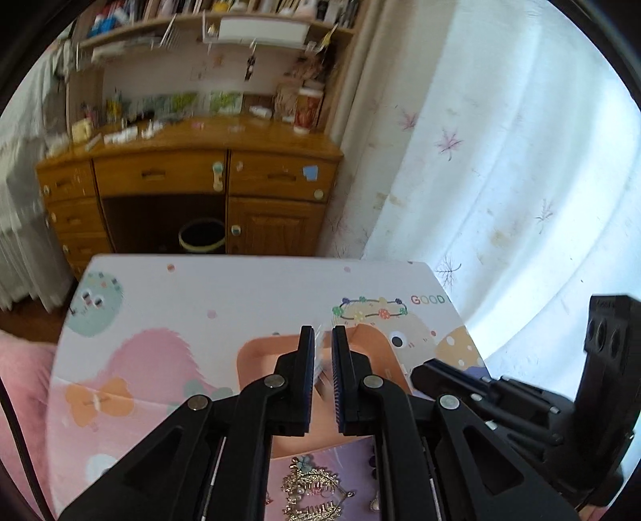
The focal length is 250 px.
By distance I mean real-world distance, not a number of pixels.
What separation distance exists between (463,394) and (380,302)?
11.10 inches

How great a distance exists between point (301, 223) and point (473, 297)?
2.061 ft

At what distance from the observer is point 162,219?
40.79 inches

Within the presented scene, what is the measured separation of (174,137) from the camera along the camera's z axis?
583 millimetres

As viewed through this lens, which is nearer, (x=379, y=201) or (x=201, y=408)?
(x=201, y=408)

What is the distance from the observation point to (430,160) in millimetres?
400

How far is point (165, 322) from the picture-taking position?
0.907ft

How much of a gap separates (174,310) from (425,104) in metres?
0.536

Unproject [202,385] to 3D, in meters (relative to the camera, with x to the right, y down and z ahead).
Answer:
(-0.132, 0.129, 0.236)

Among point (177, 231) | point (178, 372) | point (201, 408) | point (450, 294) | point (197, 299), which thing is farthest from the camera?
point (177, 231)

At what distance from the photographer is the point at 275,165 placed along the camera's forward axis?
2.262ft

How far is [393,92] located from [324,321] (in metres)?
0.550

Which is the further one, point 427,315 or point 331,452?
point 427,315

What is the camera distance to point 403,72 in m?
0.413

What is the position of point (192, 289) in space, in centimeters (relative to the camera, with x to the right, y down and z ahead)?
(-18.4, 2.6, 32.4)

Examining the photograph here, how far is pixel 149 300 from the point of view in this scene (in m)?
0.289

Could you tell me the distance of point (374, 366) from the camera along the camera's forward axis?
11.84 inches
